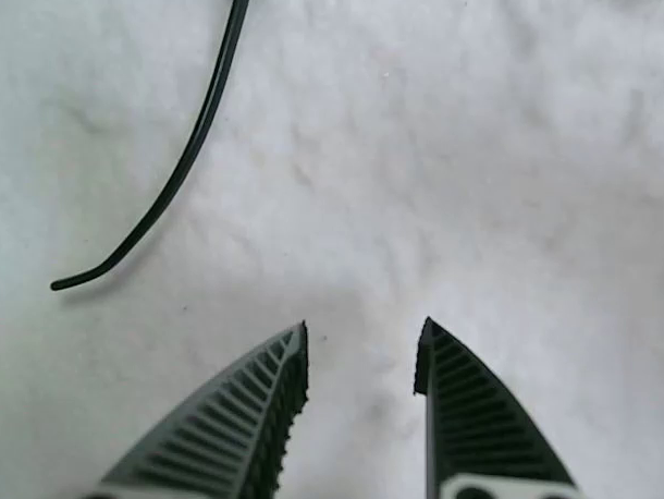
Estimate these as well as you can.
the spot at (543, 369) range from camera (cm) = 13.7
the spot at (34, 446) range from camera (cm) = 16.4
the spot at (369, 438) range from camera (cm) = 14.6
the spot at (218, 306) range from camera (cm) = 14.9
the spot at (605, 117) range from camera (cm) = 12.7
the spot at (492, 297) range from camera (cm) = 13.6
